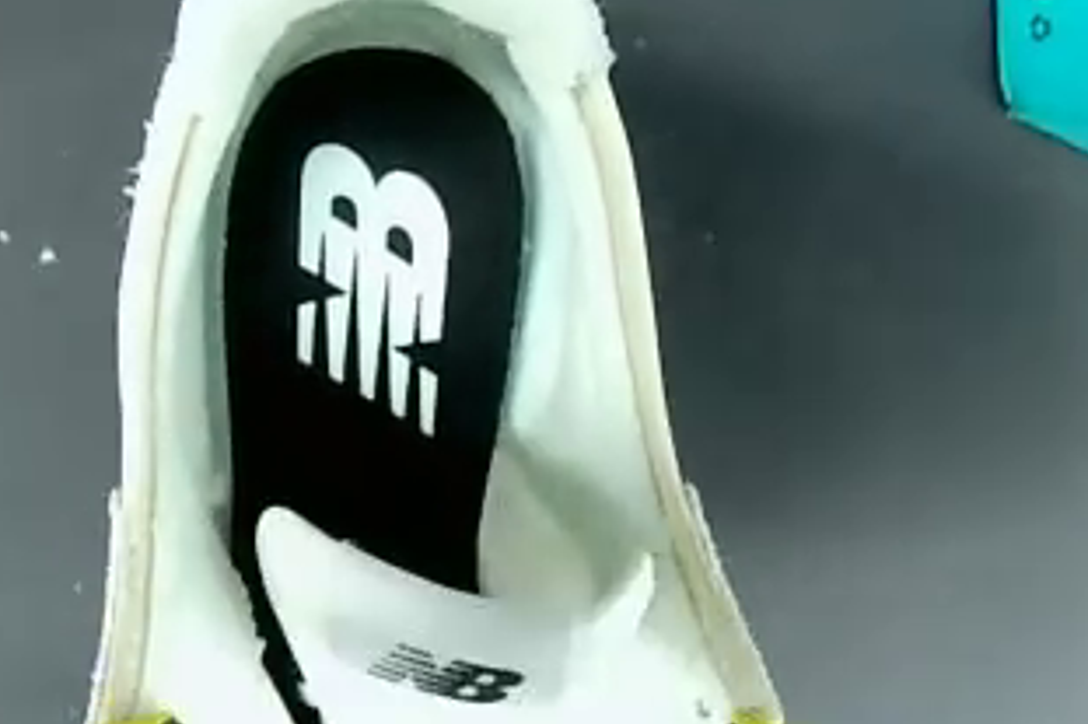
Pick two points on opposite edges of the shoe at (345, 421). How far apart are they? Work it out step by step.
True size ≈ 8.6 cm
Endpoints: (123, 407), (671, 443)
Size in the image = sqrt((671 - 123)^2 + (443 - 407)^2) = 549 px
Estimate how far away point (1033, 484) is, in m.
0.230
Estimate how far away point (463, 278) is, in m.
0.141
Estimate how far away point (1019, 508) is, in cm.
23.4
